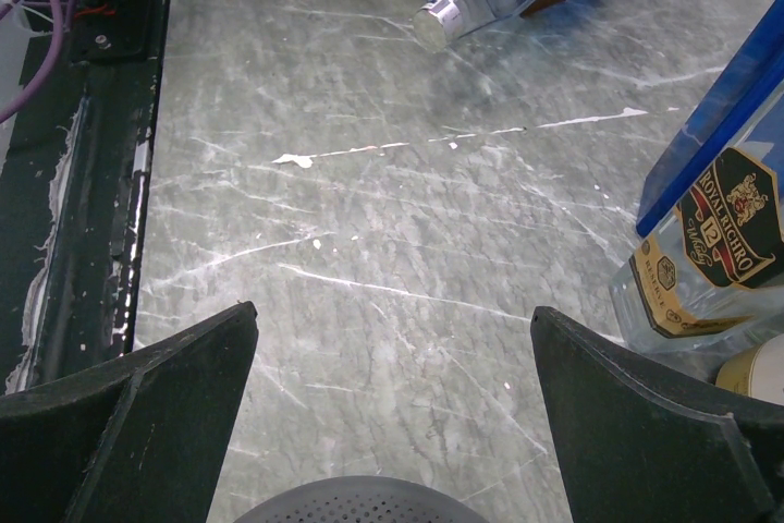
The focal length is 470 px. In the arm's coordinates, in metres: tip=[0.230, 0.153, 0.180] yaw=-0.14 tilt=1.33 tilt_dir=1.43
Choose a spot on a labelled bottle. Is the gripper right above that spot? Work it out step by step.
Labelled bottle: pixel (755, 245)
Where the gripper would land: (403, 409)
Offset right in the picture ≈ 0.150 m
Offset up in the picture ≈ 0.043 m
Picture right, in the arm's axes = (cos(yaw), sin(yaw)) = (cos(-0.14), sin(-0.14)) = (0.990, -0.140)
Picture up, in the arm's axes = (-sin(yaw), cos(yaw)) = (0.140, 0.990)
Move = offset right · picture right + offset up · picture up = 0.150 · (0.990, -0.140) + 0.043 · (0.140, 0.990) = (0.155, 0.022) m
New position = tip + move = (0.230, 0.153) + (0.155, 0.022) = (0.385, 0.175) m
Distance to move = √(0.155² + 0.022²) = 0.157 m
Lined up (within 0.02 m)? 0.157 ≥ 0.02, so no
